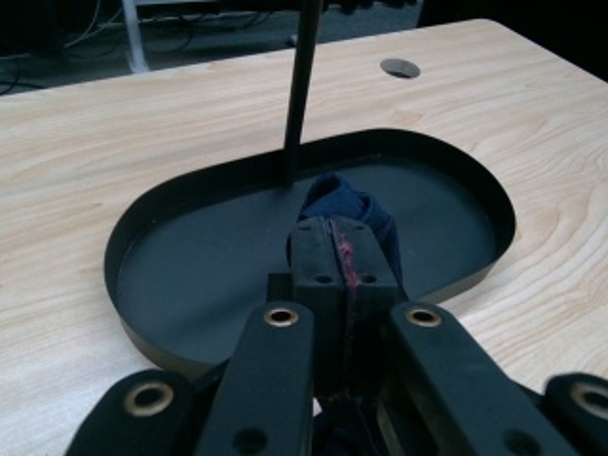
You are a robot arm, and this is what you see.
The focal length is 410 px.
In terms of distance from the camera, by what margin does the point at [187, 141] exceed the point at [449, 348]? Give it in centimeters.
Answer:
30.1cm
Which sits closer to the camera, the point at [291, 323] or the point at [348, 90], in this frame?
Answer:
the point at [291, 323]
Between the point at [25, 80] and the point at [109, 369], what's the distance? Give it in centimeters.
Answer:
162.2cm
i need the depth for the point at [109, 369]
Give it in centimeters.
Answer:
22.7cm
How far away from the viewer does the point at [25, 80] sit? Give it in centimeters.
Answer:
143.6cm
